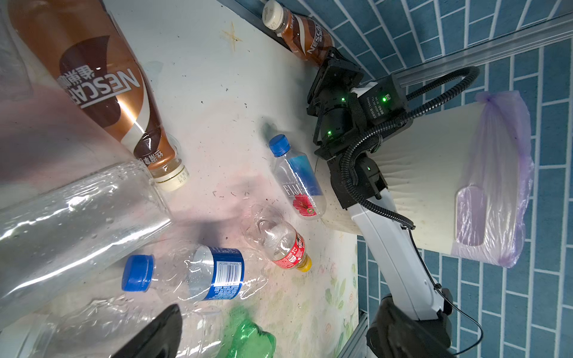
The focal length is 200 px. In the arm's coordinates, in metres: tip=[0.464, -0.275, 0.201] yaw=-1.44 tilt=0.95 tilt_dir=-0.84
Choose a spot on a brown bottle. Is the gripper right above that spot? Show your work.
Brown bottle: at (68, 31)
Going straight down, the gripper lands at: (145, 248)
Offset right in the image ≈ -0.062 m
Offset up in the image ≈ 0.152 m
Image right, in the arm's axes = (cos(yaw), sin(yaw)) = (cos(-1.44), sin(-1.44)) = (0.130, -0.991)
Image up, in the arm's axes = (-sin(yaw), cos(yaw)) = (0.991, 0.130)
Move = offset right · image right + offset up · image up = -0.062 · (0.130, -0.991) + 0.152 · (0.991, 0.130) = (0.143, 0.081) m
New position = tip + move = (0.464, -0.275) + (0.143, 0.081) = (0.607, -0.194) m
Distance to move = √(0.143² + 0.081²) = 0.164 m
Lined up (within 0.02 m)? 0.164 ≥ 0.02, so no
